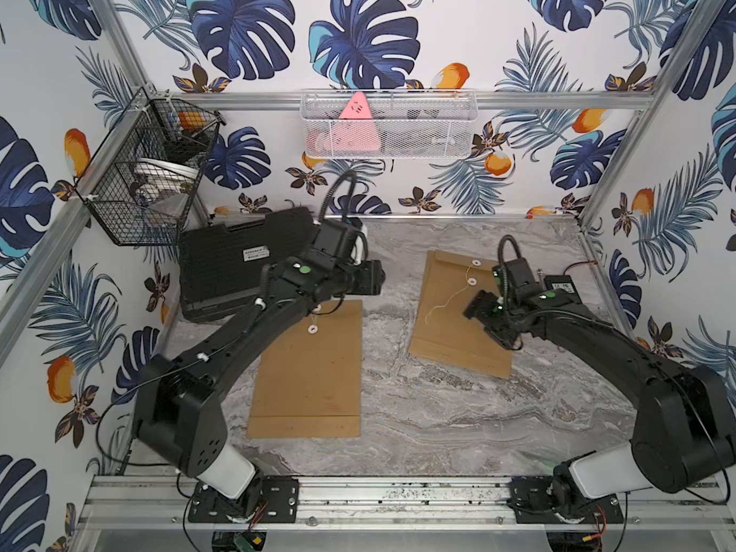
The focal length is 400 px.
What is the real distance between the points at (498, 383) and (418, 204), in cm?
59.2
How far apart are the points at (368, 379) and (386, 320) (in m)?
0.161
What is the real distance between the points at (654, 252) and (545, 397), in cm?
44.5
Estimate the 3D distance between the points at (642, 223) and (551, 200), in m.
0.282
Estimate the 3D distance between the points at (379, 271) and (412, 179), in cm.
51.1
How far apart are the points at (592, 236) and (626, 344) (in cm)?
83.3
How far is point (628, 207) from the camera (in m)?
1.069
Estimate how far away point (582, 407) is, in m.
0.878
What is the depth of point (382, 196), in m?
1.245
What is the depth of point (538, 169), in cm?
114.2
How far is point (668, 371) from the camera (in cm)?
47.3
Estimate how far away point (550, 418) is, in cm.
86.6
